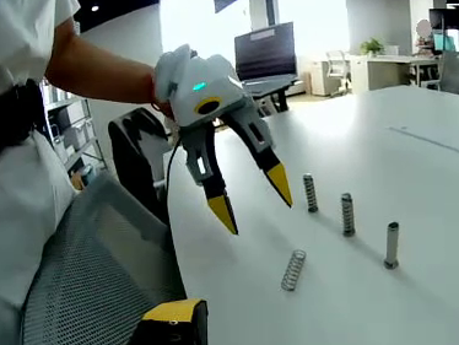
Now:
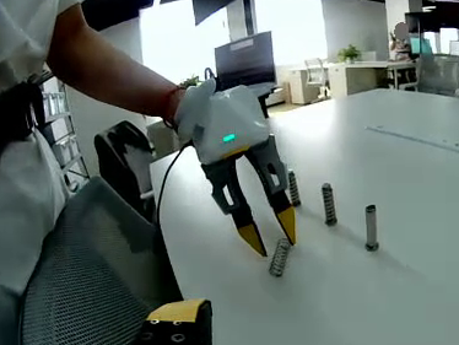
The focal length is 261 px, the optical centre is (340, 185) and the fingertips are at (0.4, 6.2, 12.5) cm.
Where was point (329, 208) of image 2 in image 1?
[348, 219]
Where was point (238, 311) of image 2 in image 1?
[246, 321]
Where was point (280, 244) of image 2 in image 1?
[295, 256]
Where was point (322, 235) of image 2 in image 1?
[338, 246]
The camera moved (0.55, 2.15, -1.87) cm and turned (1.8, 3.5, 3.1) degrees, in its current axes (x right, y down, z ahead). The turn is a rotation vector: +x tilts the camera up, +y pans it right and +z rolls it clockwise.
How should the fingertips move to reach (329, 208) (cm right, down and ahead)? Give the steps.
Same point in image 1: (348, 219)
Lens distortion: small
Without the rotation = (348, 219) rotated by (-1.8, -3.5, -3.1) degrees = (334, 227)
Shift in y = 227 - 208 = 19 px
Pixels from centre = 227 - 185 = 42 px
Depth = (focal length * move down - pixels from centre * move ahead) / shift = (261 * 2.15 - 42 * (-1.87)) / 19 = (561.15 - (-78.54)) / 19 = 639.69 / 19 = 33.7 cm
Right of the camera = (x - centre x) * depth / focal length = (329 - 340) * 33.7 / 261 = -1.4 cm
Down from the camera = (y - centre y) * depth / focal length = (208 - 185) * 33.7 / 261 = 3.0 cm
Offset = (right, down, depth) - fingertips = (-1.4, 3.0, 33.7) - (0.4, 6.2, 12.5) = (-1.8, -3.2, 21.2) cm
Between the fingers? no
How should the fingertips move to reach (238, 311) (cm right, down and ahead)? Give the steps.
Same point in image 1: (246, 321)
Lens distortion: too large to triangulate
Depth ≈ 23.5 cm
Right of the camera ≈ -10.6 cm
Down from the camera ≈ 13.2 cm
Offset = (right, down, depth) - fingertips = (-10.6, 13.2, 23.5) - (0.4, 6.2, 12.5) = (-11.0, 7.0, 11.0) cm
Between the fingers? no
